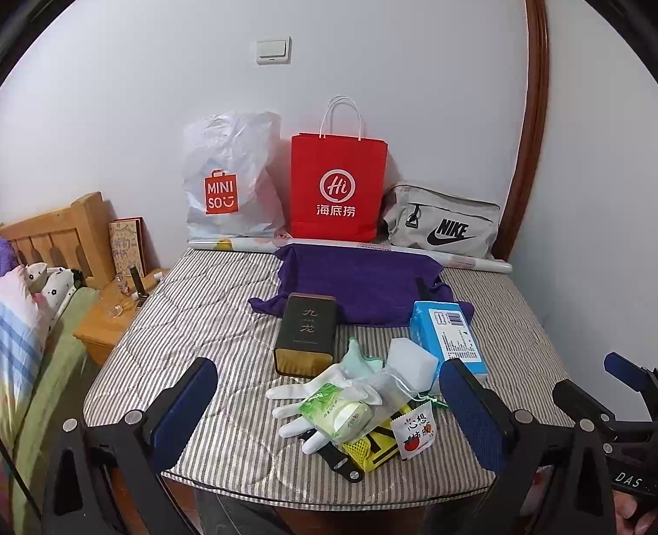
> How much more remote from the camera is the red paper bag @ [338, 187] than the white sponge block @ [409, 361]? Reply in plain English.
The red paper bag @ [338, 187] is farther from the camera than the white sponge block @ [409, 361] by 0.289 m.
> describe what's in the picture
A striped cloth-covered table against a white wall holds shopping bags, a Nike bag, a purple cloth, a thick black book and a pile of small items including white gloves, with a bed to the left and gripper parts in the foreground.
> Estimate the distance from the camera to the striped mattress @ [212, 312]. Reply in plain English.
The estimated depth of the striped mattress @ [212, 312] from the camera is 0.455 m.
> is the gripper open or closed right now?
Open, jaws spread apart
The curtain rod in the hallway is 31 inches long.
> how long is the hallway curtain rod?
The hallway curtain rod is 31 inches long.
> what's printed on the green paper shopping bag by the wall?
The paper shopping bag is red, not green, and it has a white circular Hi logo with Chinese characters below it.
